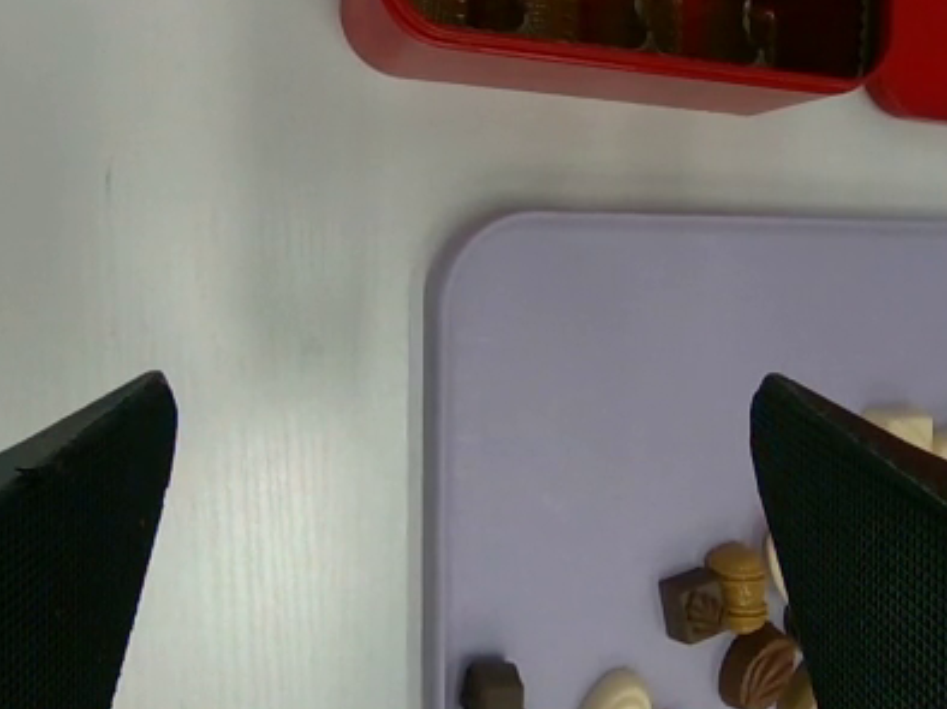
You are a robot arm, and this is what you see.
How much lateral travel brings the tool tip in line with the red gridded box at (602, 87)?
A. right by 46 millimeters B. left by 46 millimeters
A.
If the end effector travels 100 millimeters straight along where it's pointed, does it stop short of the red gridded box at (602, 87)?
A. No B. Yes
B.
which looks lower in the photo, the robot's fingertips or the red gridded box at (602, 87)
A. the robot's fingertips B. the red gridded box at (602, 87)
A.
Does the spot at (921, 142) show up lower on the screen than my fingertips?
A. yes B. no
B.
